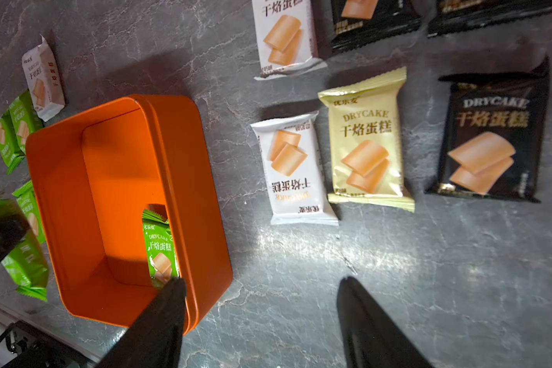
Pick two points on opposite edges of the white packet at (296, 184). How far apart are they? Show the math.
True span ≈ 7.7 cm
Opposite edges: (284, 118), (303, 222)
Span in the image = √((303 − 284)² + (222 − 118)²) = 106 px
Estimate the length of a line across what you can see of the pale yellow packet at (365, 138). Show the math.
True span ≈ 7.7 cm
Opposite edges: (362, 81), (369, 203)
Span in the image = √((369 − 362)² + (203 − 81)²) = 122 px
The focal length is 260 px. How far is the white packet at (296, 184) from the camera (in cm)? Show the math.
Depth = focal length × true span ÷ span in the image = 260 × 7.7 ÷ 106 = 18.9 cm
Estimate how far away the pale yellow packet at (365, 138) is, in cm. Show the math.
Depth = focal length × true span ÷ span in the image = 260 × 7.7 ÷ 122 = 16.4 cm
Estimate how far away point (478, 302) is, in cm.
17.2
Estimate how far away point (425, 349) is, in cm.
19.0
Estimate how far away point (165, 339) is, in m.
0.083
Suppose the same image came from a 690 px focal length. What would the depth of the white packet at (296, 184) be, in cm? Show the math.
Depth = focal length × true span ÷ span in the image = 690 × 7.7 ÷ 106 = 50.1 cm
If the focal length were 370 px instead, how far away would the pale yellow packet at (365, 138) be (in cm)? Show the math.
Depth = focal length × true span ÷ span in the image = 370 × 7.7 ÷ 122 = 23.4 cm
